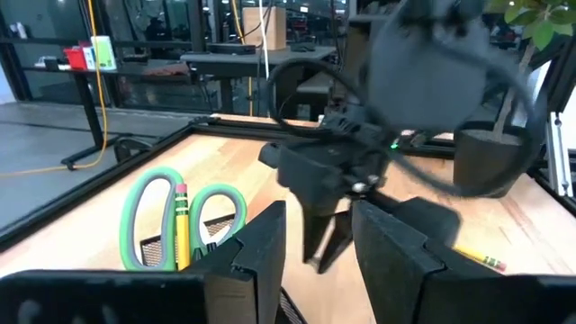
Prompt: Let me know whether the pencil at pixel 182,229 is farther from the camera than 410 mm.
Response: Nope.

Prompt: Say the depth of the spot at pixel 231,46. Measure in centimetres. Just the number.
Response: 107.1

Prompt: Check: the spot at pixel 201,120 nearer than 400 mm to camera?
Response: Nope.

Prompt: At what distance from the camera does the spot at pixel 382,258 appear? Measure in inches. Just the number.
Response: 3.0

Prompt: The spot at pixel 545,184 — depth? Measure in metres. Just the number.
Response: 0.513

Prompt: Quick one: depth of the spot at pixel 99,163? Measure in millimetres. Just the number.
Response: 2498

